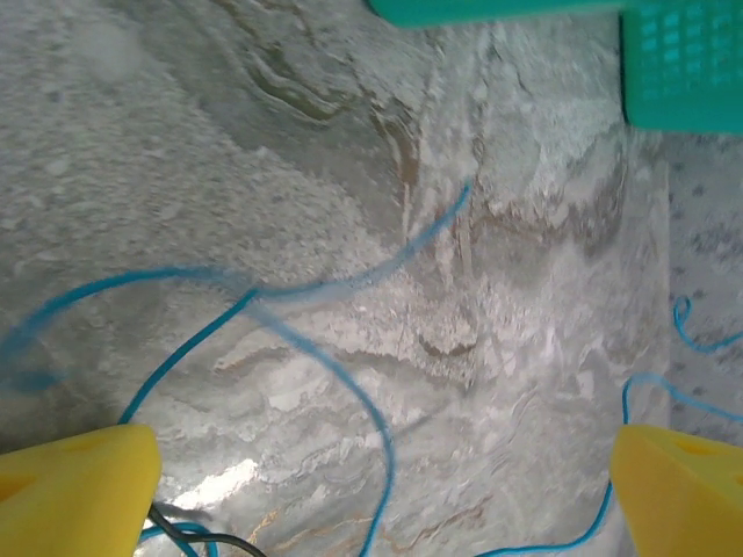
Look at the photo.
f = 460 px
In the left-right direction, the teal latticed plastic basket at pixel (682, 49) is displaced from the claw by 0.19 m to the right.
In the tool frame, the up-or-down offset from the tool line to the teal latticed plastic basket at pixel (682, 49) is 0.08 m up.
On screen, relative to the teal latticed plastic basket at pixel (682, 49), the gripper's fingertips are lower.
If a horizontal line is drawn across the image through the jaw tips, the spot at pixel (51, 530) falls below it.
